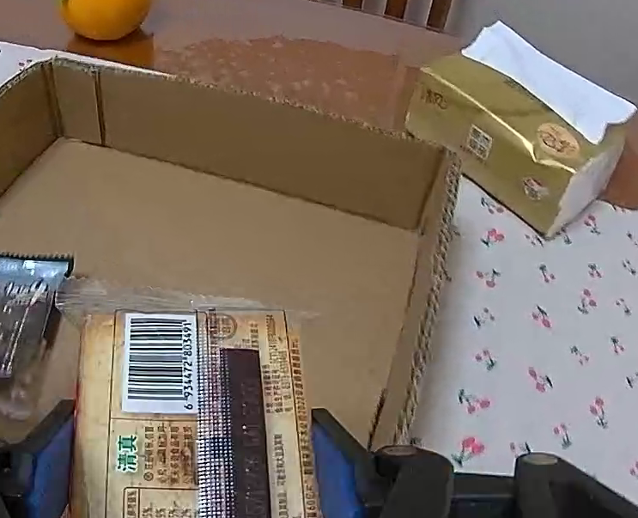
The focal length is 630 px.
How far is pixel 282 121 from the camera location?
0.35 m

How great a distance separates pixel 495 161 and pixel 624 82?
3.222 feet

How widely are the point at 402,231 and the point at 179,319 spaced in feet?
0.82

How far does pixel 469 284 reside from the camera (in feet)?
1.22

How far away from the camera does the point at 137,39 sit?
0.50 m

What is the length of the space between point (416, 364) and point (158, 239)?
0.566ft

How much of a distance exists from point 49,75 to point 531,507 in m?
0.36

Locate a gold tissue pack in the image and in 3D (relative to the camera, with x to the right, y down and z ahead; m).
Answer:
(518,145), at (0.128, -0.070, 0.387)

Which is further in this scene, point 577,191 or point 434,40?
point 434,40

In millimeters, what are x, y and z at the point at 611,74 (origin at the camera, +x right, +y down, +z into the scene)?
(614, -369, 1176)

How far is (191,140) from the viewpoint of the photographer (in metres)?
0.37

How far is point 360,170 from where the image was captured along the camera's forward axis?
358 mm

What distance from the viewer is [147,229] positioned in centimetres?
34.7

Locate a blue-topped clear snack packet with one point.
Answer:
(3,326)

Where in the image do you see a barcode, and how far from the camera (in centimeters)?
[161,364], 13.0 centimeters

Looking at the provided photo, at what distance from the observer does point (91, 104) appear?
0.36 meters

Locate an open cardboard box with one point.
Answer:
[431, 284]

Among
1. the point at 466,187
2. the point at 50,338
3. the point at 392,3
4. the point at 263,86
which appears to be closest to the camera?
the point at 50,338

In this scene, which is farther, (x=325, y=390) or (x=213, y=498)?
(x=325, y=390)

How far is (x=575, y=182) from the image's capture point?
380 mm

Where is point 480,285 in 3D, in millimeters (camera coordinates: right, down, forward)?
(97, 15, 372)
